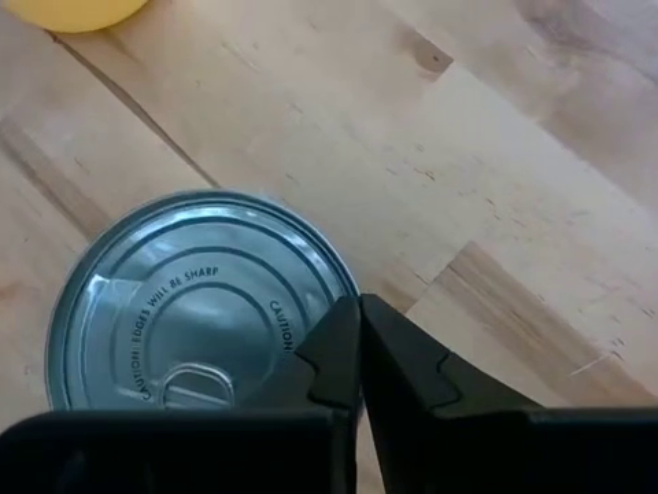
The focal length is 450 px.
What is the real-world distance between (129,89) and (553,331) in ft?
0.544

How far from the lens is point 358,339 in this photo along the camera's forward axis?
8.1 centimetres

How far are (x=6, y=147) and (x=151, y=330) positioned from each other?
0.099 m

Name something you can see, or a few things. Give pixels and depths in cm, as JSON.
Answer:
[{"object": "tin can", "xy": [184, 330], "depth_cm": 12.3}]

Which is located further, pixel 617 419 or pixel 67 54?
pixel 67 54

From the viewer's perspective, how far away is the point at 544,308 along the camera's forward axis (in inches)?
5.54

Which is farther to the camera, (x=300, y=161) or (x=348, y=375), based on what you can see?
(x=300, y=161)

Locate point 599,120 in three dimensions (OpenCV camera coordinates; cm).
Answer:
(8.9, -4.2, 14.6)

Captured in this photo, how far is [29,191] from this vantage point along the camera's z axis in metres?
0.158

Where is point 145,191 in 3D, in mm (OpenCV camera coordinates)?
(-64, -19, 155)

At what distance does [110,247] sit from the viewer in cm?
12.4

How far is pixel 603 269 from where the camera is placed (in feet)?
0.461

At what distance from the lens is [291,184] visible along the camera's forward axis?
15.1 centimetres

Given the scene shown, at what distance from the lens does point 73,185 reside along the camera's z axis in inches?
6.17

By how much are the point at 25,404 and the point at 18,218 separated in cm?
6.4

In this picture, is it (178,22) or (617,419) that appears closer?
(617,419)

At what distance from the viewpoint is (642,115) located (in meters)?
0.145

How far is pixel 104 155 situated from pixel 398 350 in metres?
0.132
